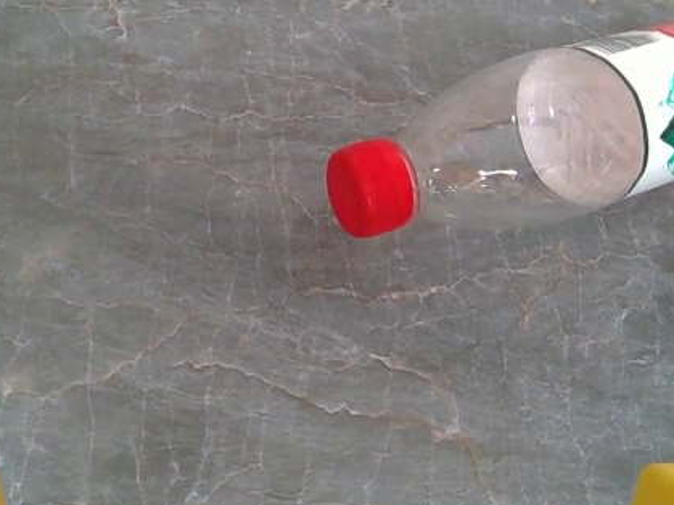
Tell me how far into the scene the point at (373, 188) sits, measured from the camera.
[A] 201 millimetres
[B] 308 millimetres
[A] 201 millimetres

Can you measure the point at (325, 188) to the point at (456, 113)?
[A] 59 millimetres
[B] 20 millimetres
[C] 34 millimetres
[A] 59 millimetres

Is the point at (230, 131) further back in the scene than the point at (304, 496)?
[A] No
[B] Yes
[B] Yes

How far away from the viewer does the point at (456, 113) sit?
[A] 124 millimetres
[B] 218 millimetres
[B] 218 millimetres

